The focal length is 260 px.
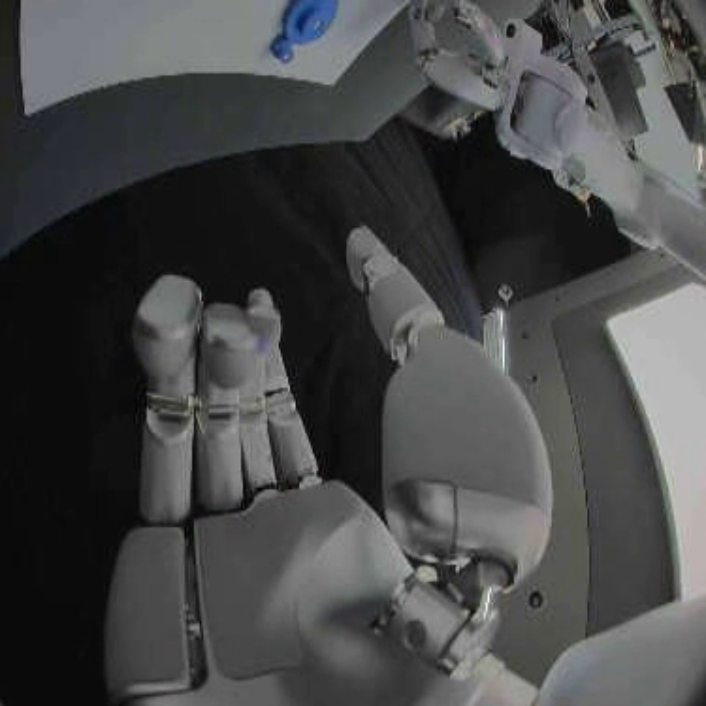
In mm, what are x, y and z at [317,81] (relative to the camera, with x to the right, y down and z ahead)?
(-43, -318, 287)

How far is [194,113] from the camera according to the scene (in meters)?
0.19

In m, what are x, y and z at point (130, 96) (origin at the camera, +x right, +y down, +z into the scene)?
(-0.177, -0.169, 0.112)

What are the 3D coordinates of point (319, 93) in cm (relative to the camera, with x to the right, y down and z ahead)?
(-4.5, -33.8, 32.6)

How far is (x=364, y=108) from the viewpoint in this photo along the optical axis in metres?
0.50

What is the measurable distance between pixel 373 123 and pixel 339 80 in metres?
0.37

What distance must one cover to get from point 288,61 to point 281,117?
16.1cm

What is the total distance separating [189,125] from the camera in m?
0.20

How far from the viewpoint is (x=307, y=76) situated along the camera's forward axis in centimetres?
26.1

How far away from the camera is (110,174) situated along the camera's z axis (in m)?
0.15

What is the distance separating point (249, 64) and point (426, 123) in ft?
5.12

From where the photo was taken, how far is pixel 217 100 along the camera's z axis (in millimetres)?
199

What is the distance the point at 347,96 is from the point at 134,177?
0.40 metres

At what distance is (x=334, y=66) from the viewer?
0.903 ft

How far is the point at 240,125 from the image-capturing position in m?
0.27

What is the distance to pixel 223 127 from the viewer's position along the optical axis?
24.8 centimetres
